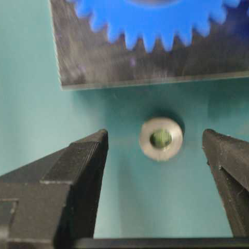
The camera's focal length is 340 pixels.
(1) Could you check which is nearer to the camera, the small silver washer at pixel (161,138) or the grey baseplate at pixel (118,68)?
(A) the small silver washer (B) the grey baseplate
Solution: (B)
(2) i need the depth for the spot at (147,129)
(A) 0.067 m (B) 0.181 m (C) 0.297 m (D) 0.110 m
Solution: (B)
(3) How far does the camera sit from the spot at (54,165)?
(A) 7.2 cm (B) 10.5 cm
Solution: (B)
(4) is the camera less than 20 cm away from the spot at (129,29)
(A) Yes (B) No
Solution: (A)
